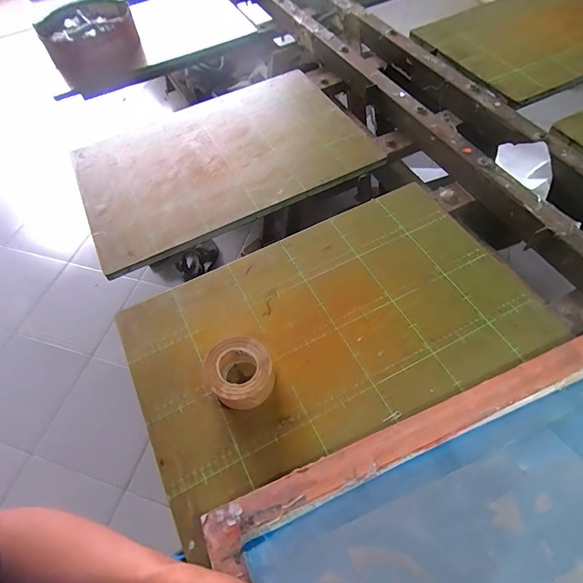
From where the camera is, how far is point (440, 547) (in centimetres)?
40.3

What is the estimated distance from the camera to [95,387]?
1.594 m

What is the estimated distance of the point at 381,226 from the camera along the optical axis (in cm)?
68.6

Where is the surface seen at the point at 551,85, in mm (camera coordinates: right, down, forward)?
(603, -480, 896)

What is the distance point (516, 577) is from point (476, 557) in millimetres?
38

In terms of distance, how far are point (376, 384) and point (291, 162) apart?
0.493 meters

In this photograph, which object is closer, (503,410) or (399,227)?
(503,410)

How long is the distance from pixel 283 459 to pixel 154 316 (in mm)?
300

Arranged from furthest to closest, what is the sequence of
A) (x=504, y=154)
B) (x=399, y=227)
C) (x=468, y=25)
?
(x=468, y=25)
(x=504, y=154)
(x=399, y=227)

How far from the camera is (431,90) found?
2.988 ft

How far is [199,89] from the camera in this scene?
2.027 m

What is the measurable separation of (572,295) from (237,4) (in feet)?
4.502

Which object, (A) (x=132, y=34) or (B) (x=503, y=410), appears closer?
(B) (x=503, y=410)

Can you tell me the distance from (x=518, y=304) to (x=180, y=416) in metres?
0.528

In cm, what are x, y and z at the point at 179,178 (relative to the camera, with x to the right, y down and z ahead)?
(-23.2, -23.3, 79.7)

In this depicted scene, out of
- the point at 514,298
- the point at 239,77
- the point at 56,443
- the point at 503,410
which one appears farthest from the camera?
the point at 239,77

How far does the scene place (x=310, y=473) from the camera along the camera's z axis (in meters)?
0.456

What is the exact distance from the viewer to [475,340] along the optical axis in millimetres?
567

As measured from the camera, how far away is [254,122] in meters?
0.890

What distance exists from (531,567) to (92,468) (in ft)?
4.949

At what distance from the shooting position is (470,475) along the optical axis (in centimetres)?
43.1

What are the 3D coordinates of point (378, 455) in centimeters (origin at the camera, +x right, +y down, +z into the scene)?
(10.3, 19.4, 45.6)
